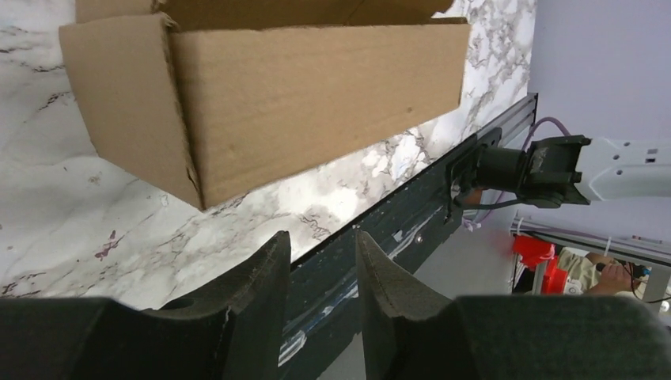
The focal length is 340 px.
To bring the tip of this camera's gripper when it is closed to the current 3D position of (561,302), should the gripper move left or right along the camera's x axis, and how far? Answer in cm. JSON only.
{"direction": "right", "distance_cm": 3.0}

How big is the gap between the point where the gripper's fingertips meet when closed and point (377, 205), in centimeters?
20.1

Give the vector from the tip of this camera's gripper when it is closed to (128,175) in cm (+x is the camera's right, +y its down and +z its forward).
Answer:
(-9.3, -2.8, 1.4)

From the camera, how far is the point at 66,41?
0.129 m

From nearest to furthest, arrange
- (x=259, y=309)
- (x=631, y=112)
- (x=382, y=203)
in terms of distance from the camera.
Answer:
(x=259, y=309) < (x=382, y=203) < (x=631, y=112)

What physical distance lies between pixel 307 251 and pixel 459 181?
0.921ft

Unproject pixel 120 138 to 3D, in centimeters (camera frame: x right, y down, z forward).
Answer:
(-7.8, -2.0, 12.1)

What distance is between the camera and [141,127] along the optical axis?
0.105 m

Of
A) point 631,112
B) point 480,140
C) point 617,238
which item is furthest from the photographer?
point 617,238

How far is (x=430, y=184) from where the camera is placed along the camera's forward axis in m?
0.425

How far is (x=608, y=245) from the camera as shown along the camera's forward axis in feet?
2.175

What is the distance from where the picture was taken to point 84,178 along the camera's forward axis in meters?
0.150

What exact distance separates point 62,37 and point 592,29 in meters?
0.764

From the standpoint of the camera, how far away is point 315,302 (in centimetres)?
29.3

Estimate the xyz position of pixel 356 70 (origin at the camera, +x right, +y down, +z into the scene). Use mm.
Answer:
(7, -47, 130)

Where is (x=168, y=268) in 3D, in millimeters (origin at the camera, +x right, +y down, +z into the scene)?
(-94, 41, 188)

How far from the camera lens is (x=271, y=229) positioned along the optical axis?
23.9cm

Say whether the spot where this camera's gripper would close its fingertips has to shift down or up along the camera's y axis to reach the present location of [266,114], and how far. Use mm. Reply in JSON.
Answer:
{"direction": "up", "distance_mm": 43}

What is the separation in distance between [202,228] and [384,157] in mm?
189

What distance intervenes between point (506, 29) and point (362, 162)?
38.5 cm

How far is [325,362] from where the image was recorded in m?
0.322

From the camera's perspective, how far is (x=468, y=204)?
1.680ft

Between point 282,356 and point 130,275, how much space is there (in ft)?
0.477

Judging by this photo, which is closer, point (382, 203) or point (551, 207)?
point (382, 203)

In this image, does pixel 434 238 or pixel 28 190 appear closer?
pixel 28 190

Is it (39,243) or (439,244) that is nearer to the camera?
(39,243)

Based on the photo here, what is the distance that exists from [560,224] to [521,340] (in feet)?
2.755
